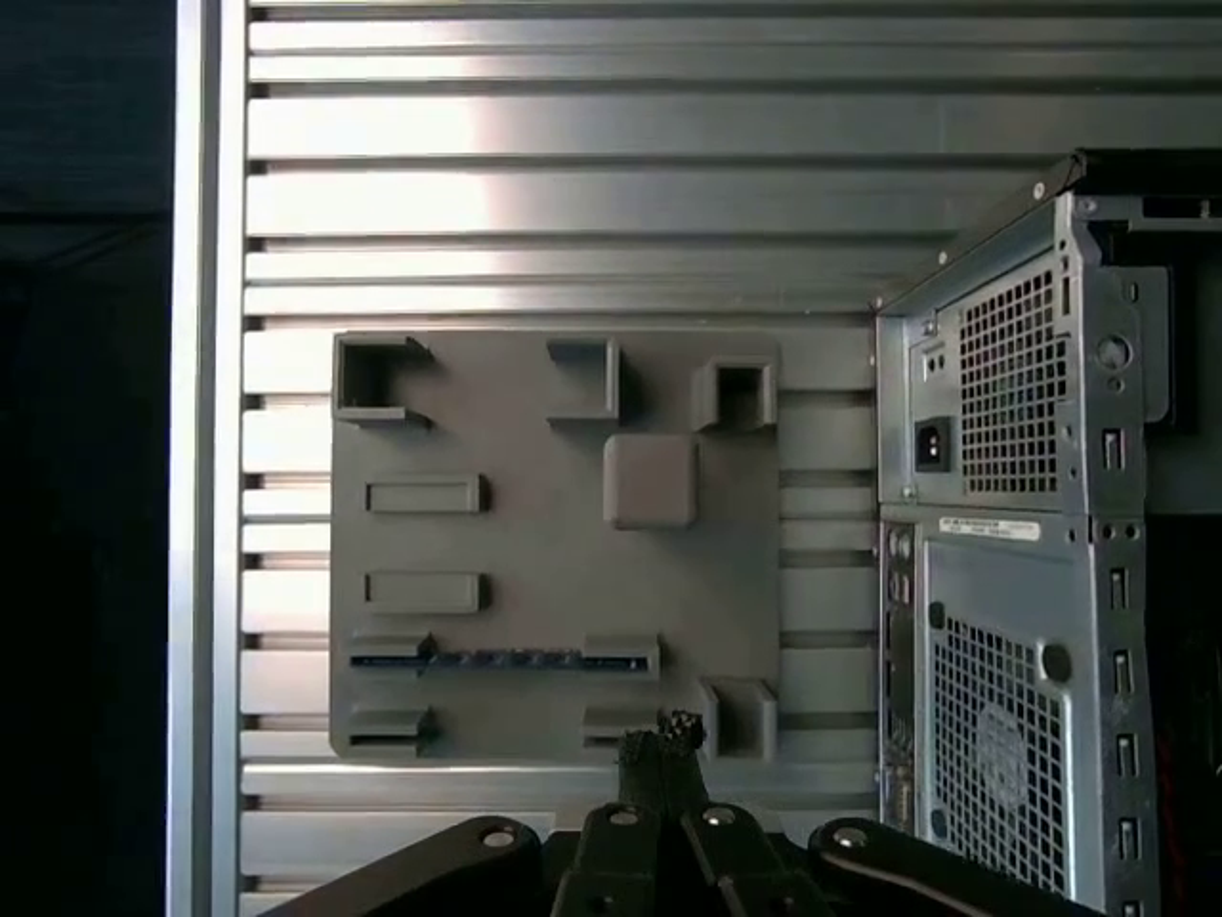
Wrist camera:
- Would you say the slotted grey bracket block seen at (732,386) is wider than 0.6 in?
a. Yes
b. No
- a
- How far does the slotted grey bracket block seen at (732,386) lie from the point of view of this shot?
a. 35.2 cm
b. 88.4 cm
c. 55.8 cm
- a
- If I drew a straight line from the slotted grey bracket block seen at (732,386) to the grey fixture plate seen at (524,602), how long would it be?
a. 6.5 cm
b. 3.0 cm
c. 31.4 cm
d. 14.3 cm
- d
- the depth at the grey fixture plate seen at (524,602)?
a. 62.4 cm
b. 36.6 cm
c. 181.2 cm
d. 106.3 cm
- b
